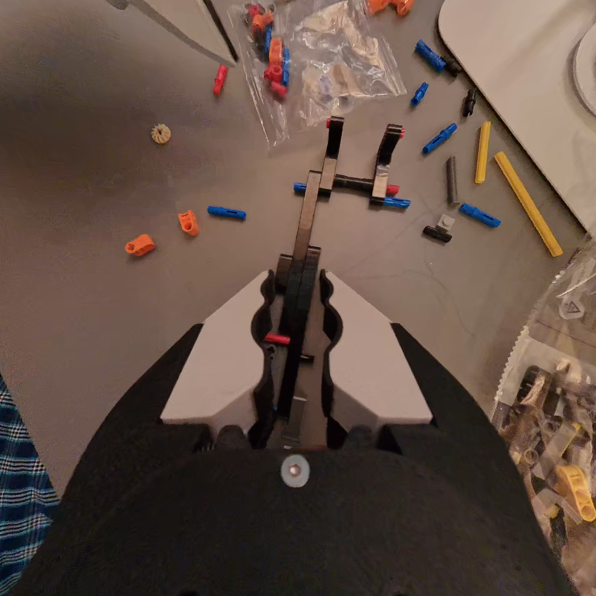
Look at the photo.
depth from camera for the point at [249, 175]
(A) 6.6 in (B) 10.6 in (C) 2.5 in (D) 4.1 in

(A)

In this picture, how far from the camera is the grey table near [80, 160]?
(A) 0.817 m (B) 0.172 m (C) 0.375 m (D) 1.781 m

(B)

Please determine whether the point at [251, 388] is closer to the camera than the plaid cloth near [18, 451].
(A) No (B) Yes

(B)

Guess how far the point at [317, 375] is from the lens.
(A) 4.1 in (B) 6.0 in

(B)

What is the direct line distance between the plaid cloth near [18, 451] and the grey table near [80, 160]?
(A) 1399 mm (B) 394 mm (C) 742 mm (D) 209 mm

(D)

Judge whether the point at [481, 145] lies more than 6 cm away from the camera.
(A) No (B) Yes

(B)

